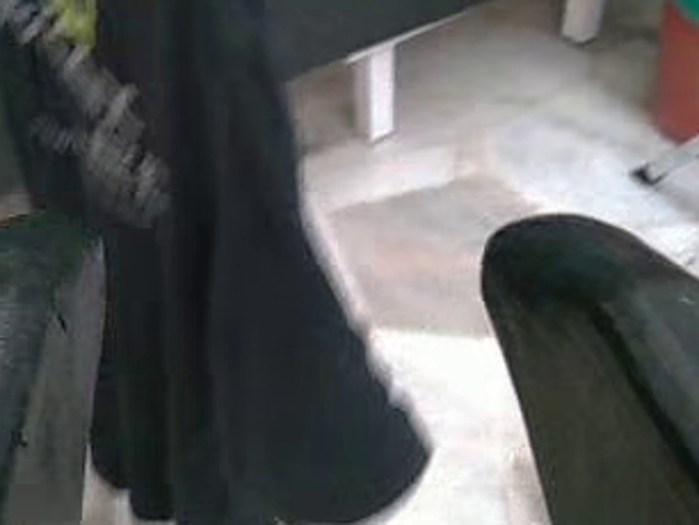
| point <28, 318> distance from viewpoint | 7 cm |
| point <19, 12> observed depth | 43 cm |
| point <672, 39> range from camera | 114 cm |
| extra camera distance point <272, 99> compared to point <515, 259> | 18 cm |
